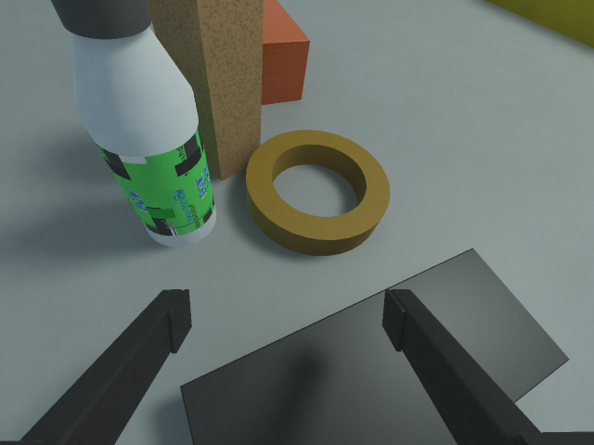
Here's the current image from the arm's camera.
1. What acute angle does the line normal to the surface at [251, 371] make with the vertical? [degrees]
0
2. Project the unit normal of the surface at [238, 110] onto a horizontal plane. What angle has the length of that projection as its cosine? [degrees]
0
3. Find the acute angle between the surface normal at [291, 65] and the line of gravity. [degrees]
90
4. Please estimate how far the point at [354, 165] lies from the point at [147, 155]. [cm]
16.3
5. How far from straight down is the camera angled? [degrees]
34
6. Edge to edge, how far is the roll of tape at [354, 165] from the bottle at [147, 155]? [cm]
2.5
